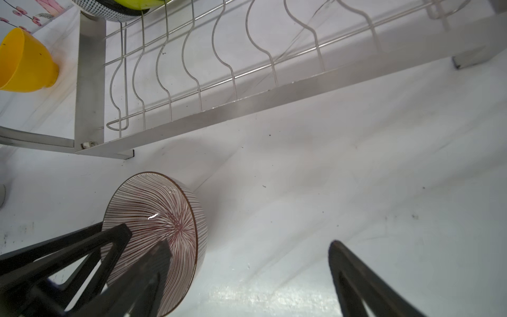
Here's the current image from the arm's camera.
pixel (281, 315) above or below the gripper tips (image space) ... below
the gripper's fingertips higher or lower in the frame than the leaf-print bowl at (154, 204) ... lower
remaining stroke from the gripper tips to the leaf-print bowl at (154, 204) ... 8.7cm
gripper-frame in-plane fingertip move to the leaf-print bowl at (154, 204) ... left 9.9cm and down 4.8cm
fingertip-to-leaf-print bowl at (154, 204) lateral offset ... left 9.9cm
